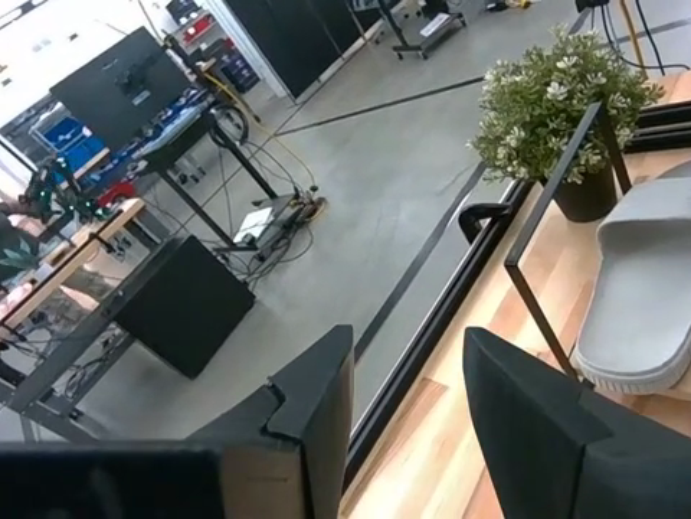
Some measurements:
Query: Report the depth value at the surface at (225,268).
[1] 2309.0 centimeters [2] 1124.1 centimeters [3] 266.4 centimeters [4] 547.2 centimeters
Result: 3
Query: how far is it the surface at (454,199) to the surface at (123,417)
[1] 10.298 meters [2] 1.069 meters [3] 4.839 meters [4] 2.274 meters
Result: 4
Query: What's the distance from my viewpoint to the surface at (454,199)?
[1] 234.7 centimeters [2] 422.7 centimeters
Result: 1
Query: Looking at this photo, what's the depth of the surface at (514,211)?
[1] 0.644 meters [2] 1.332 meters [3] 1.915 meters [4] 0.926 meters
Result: 1
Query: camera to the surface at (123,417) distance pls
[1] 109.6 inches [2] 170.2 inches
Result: 1
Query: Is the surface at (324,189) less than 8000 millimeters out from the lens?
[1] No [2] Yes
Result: 2
